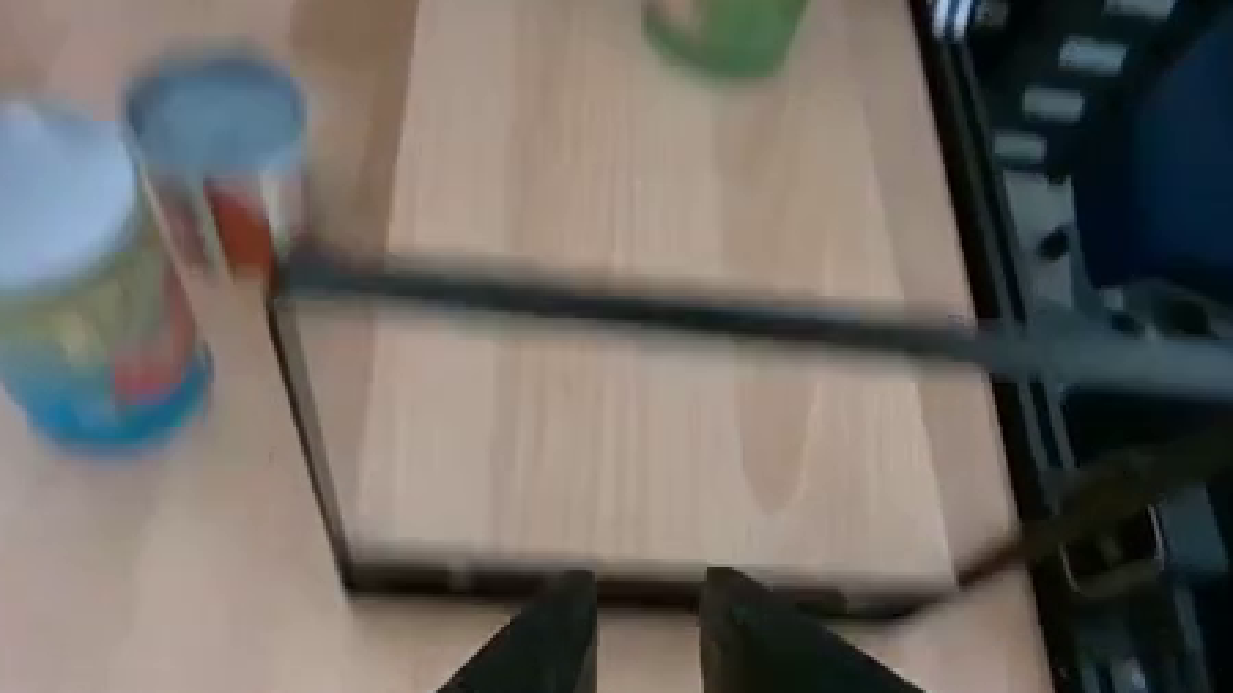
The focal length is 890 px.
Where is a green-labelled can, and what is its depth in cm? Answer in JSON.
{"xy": [727, 1], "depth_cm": 34.9}
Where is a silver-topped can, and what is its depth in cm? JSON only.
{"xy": [215, 105], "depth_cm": 32.4}
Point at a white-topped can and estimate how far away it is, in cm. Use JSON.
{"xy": [15, 223], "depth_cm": 24.1}
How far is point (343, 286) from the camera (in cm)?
14.6
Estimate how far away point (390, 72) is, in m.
0.42
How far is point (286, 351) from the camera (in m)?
0.16
